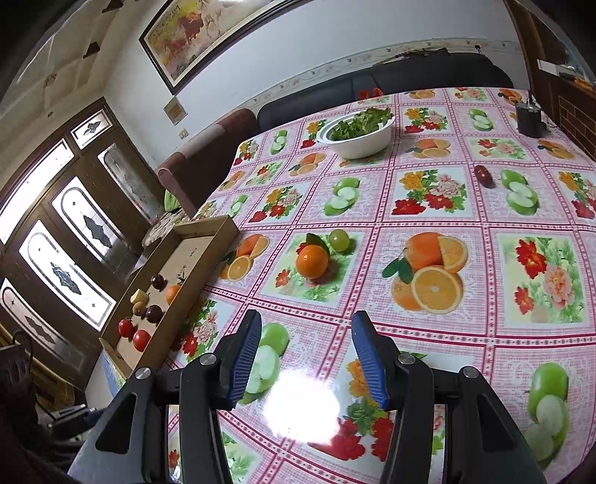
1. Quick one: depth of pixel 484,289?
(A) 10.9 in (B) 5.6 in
(B)
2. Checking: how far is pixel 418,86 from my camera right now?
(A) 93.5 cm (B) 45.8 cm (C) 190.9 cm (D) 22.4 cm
(A)
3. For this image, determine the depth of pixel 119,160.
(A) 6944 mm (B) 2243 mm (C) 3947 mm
(B)
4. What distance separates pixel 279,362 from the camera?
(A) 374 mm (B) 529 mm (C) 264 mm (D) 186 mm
(D)
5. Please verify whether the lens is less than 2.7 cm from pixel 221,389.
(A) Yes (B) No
(B)
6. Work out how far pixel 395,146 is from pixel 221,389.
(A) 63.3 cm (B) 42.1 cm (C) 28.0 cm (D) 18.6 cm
(B)
